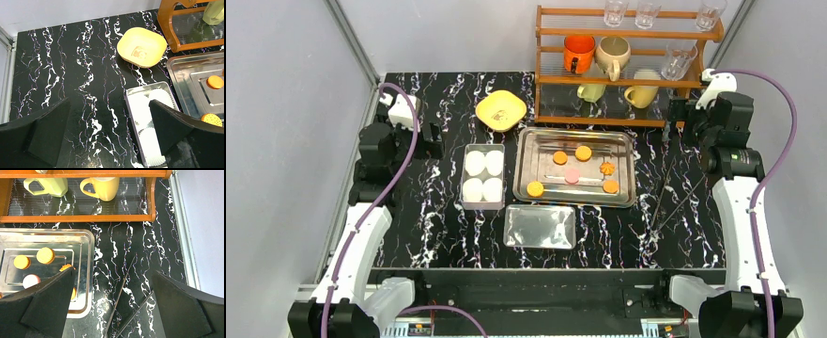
fingertips—the tray @ <87, 275> distance? (in centimetres)
Answer: 27.0 centimetres
